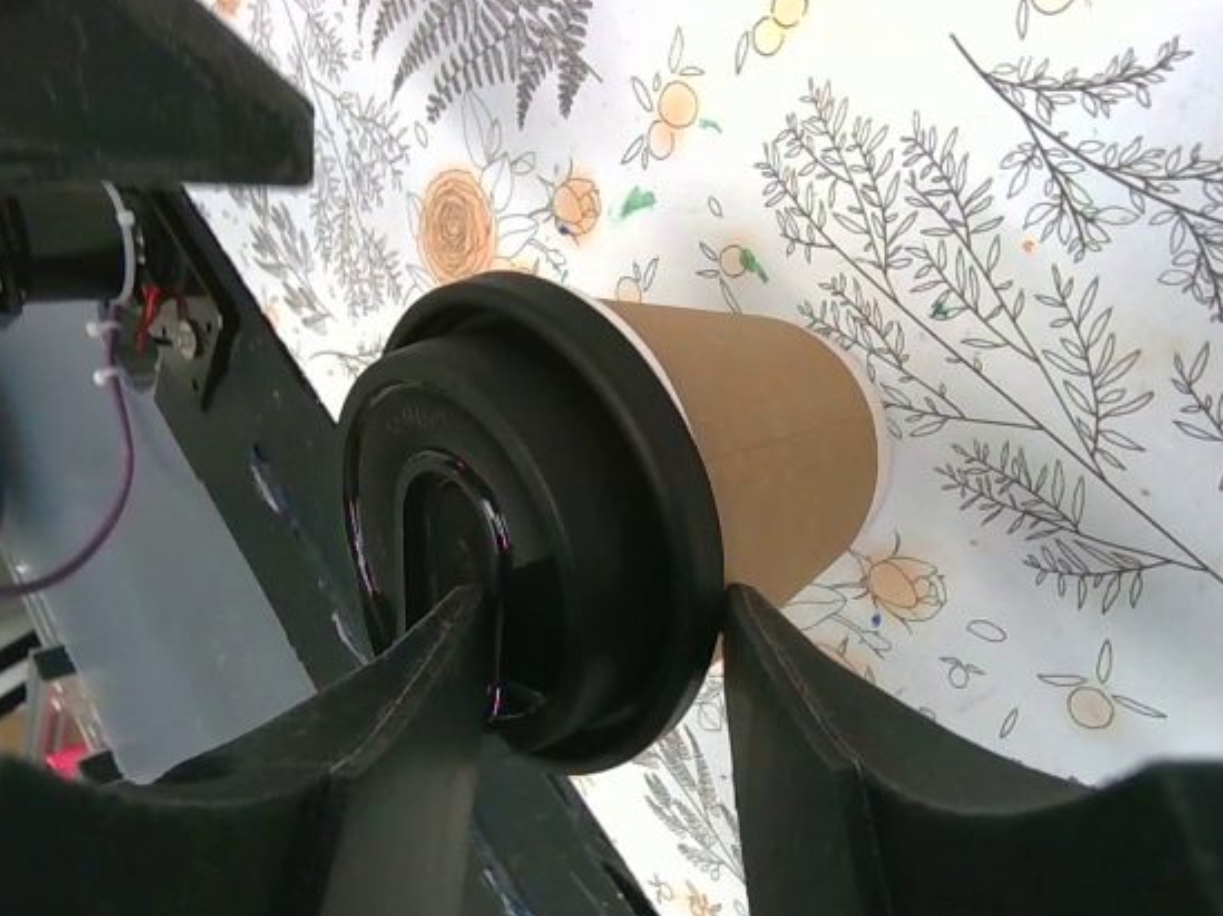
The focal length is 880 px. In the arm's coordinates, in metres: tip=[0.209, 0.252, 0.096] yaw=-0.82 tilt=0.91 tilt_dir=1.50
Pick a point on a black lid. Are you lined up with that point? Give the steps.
Black lid: pixel (524, 462)
Spot straight below the gripper: (609, 606)
Error right in the picture: about 0.004 m
Error up in the picture: about 0.029 m
Picture right, in the arm's axes = (cos(yaw), sin(yaw)) = (cos(-0.82), sin(-0.82)) = (0.682, -0.731)
Picture up, in the arm's axes = (-sin(yaw), cos(yaw)) = (0.731, 0.682)
Move = error right * picture right + error up * picture up = 0.004 * (0.682, -0.731) + 0.029 * (0.731, 0.682) = (0.024, 0.017) m
Target = tip + move = (0.209, 0.252) + (0.024, 0.017) = (0.233, 0.269) m
Length of the move = sqrt(0.024^2 + 0.017^2) = 0.029 m
Lined up (within 0.02 m)? 0.029 >= 0.02, so no
